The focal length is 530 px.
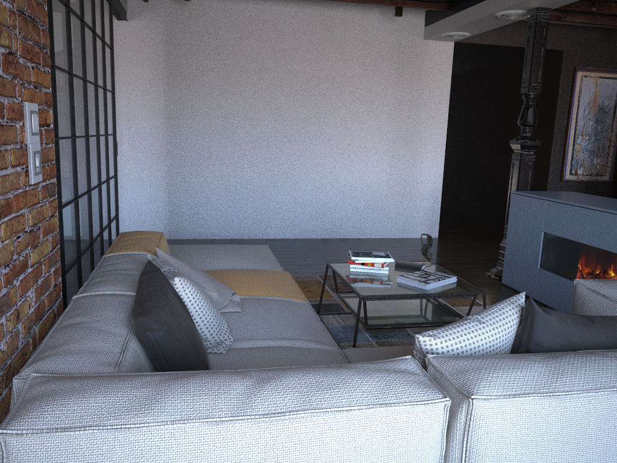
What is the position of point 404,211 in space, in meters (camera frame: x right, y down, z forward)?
(1.21, -0.30, 6.75)

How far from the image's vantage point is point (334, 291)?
14.3 ft

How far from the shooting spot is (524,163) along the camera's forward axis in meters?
4.82

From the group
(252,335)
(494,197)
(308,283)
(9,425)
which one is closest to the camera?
(9,425)

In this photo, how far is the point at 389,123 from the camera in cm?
649

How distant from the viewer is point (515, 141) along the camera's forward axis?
4.82 meters

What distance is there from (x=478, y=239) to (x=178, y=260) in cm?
513

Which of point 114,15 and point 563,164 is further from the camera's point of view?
point 563,164

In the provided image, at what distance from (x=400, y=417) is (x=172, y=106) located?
209 inches

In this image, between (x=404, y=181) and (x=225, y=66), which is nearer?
(x=225, y=66)

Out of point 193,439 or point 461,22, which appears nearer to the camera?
point 193,439

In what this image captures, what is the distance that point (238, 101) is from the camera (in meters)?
6.08

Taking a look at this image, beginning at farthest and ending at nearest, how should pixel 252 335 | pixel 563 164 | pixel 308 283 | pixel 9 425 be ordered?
pixel 563 164
pixel 308 283
pixel 252 335
pixel 9 425

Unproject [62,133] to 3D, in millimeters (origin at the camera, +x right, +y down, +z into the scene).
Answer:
(-1376, -567, 2988)

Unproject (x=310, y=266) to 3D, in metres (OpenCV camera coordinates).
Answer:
(0.02, 0.30, 5.19)

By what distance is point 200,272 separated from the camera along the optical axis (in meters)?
2.55

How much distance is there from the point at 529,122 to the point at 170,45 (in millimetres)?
3783

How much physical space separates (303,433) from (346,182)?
5.43 meters

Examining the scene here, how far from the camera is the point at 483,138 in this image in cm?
866

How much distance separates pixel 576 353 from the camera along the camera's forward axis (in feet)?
5.21

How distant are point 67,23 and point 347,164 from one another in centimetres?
387

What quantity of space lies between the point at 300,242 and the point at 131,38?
9.51 feet

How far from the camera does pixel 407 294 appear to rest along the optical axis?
2.96 m
